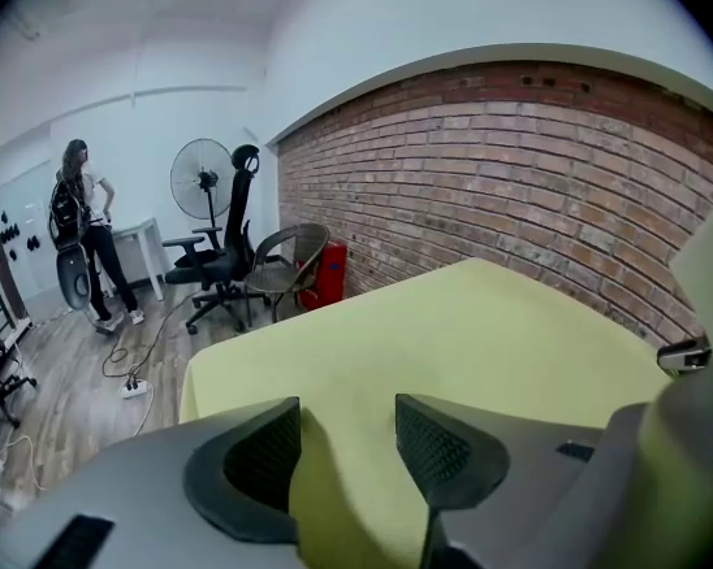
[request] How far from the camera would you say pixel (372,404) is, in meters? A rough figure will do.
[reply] 0.11 m
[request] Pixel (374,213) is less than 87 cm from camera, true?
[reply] No
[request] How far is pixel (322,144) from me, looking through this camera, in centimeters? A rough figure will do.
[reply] 135 cm
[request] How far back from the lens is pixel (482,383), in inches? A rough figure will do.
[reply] 5 in
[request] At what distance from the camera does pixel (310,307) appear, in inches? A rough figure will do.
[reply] 63 in
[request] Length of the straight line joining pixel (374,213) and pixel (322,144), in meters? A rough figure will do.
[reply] 0.80 m
